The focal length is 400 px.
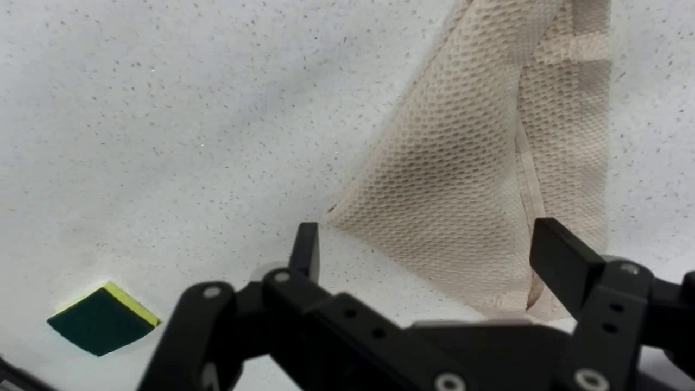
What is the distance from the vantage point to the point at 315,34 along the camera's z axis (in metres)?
0.243

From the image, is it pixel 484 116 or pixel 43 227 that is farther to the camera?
pixel 43 227

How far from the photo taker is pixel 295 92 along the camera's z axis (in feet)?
0.872

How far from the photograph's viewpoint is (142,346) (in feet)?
1.534

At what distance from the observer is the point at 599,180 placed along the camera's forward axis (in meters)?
0.271

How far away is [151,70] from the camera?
0.890 feet

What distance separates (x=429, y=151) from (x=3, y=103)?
0.322m

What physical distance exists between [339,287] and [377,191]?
0.142 meters

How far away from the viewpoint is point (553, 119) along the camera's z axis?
0.812 feet

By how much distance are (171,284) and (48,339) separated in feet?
0.757

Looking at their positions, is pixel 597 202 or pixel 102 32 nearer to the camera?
pixel 102 32

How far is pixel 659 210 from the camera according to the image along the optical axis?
279mm

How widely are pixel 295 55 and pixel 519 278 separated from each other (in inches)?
9.10

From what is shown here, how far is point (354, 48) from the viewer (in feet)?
0.803

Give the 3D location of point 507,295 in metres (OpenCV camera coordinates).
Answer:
(0.125, 0.084, 0.318)

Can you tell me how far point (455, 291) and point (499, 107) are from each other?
0.545 feet

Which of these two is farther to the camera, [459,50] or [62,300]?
[62,300]

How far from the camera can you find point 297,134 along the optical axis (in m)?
0.284

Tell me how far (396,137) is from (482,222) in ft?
0.294

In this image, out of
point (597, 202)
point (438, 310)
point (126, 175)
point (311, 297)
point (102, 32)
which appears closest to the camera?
point (311, 297)

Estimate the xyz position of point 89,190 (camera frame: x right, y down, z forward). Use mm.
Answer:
(-225, -1, 341)

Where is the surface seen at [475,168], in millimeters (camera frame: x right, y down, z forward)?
(76, -14, 241)

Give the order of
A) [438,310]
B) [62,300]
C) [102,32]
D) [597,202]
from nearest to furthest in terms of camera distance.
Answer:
1. [102,32]
2. [597,202]
3. [438,310]
4. [62,300]
